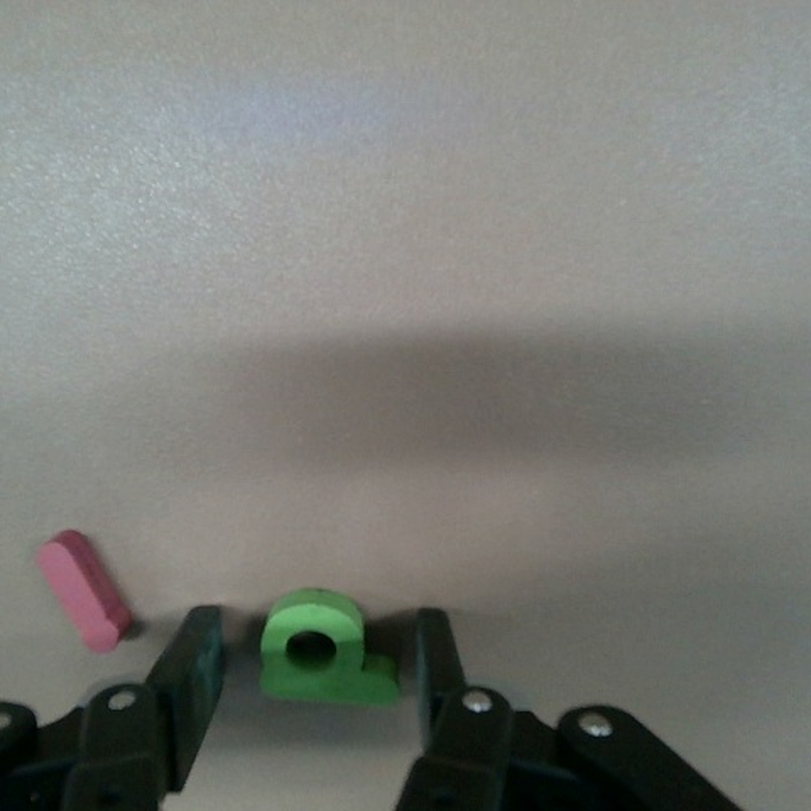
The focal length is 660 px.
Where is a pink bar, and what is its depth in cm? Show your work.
Location: (70, 565)
Endpoints: (54, 538), (117, 644)
Apparent size = √((117 - 54)² + (644 - 538)²) = 123 px
True size ≈ 2.8 cm
Depth = focal length · true size / apparent size = 660 · 2.8 / 123 = 15.0 cm
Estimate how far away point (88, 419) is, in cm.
14.6
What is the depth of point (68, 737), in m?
0.112
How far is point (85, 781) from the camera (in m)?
0.089
